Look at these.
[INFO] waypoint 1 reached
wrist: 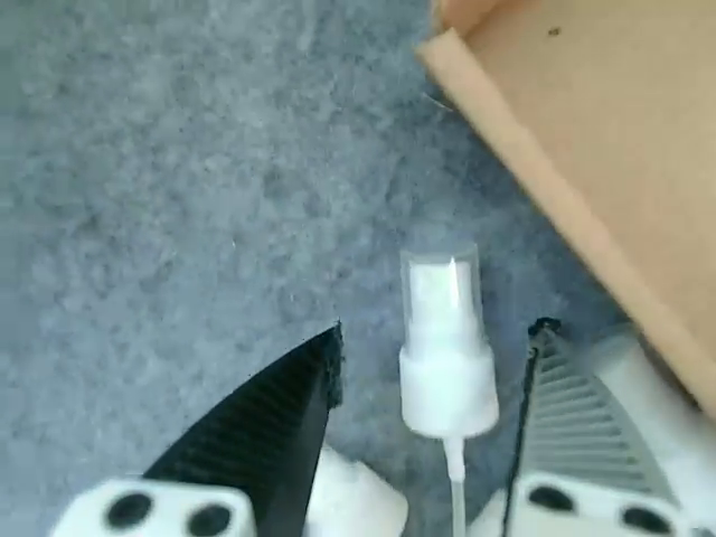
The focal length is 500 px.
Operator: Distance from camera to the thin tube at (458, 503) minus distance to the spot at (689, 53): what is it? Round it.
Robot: about 0.04 m
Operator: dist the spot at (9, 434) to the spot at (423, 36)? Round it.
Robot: about 0.17 m
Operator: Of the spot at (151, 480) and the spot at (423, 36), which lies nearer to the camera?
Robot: the spot at (151, 480)
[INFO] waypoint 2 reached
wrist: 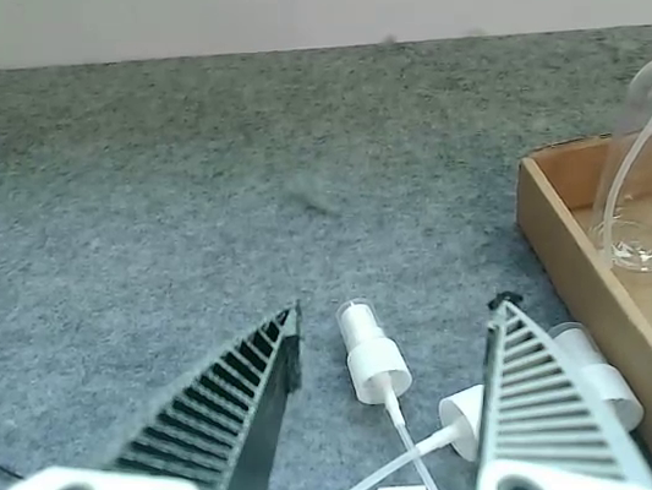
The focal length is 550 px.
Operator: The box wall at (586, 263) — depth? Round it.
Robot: about 0.22 m
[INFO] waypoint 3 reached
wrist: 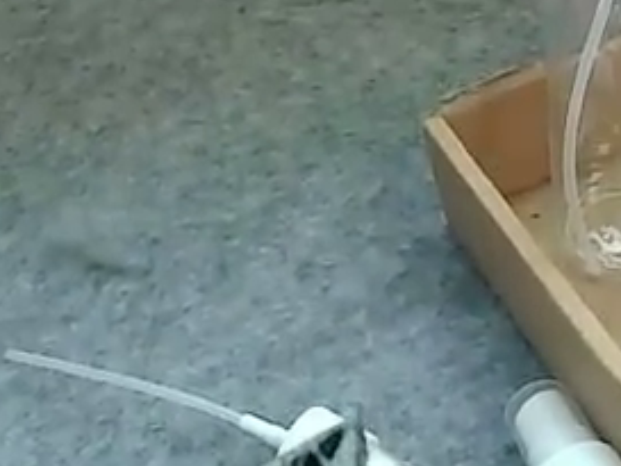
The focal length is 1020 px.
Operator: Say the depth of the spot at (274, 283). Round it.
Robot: about 0.30 m
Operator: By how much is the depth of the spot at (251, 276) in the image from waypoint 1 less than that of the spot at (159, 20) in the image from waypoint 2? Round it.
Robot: 0.31 m
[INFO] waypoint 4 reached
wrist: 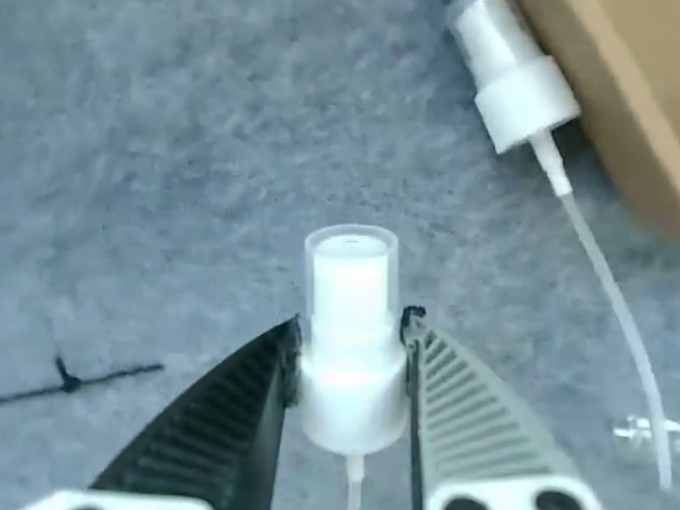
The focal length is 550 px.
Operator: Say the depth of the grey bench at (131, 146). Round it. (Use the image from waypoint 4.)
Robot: about 0.17 m
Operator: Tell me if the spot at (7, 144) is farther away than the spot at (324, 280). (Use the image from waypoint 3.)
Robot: yep
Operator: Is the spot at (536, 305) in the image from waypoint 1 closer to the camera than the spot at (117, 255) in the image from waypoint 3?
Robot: yep
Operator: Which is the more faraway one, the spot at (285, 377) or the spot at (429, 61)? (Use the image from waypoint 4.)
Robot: the spot at (429, 61)
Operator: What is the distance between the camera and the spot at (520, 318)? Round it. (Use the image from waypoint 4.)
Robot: about 0.17 m
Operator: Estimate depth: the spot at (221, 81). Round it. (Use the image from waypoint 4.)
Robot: about 0.16 m
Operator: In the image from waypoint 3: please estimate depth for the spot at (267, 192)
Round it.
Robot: about 0.33 m
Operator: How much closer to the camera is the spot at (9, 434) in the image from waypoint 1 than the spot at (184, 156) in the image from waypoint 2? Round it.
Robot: 0.20 m
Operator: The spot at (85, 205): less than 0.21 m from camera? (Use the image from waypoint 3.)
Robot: nope
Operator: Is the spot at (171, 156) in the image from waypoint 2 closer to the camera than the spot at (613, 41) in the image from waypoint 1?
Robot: nope
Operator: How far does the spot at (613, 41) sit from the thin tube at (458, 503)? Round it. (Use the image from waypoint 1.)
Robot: about 0.12 m
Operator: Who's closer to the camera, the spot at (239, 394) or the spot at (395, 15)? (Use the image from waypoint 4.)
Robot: the spot at (239, 394)
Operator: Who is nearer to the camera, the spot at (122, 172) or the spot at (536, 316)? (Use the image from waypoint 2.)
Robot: the spot at (536, 316)
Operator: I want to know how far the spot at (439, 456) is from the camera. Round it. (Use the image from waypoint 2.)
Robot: about 0.21 m
